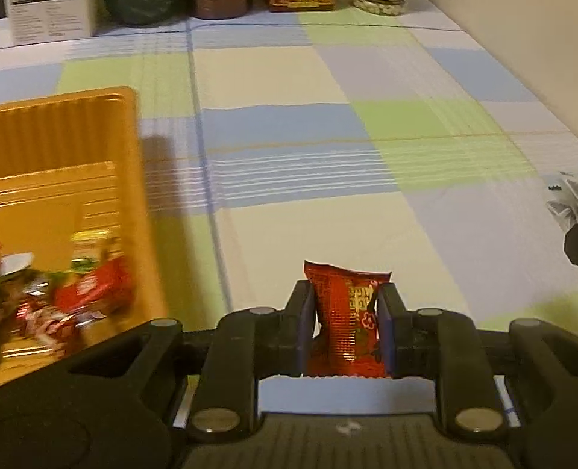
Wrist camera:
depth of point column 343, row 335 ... 0.144m
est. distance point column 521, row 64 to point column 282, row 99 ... 0.377m
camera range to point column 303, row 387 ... 0.279m
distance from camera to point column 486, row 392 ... 0.067m
